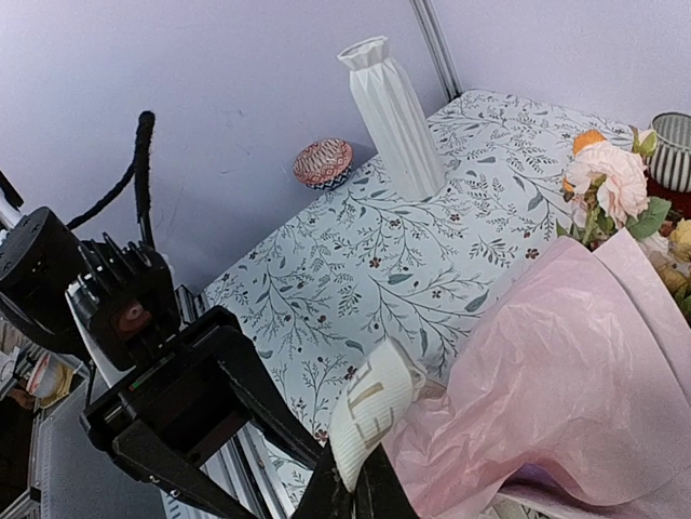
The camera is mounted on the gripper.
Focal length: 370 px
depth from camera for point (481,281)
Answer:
About 40.2 centimetres
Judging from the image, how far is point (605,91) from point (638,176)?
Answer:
About 35.5 centimetres
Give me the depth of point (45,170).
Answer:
About 46.2 centimetres
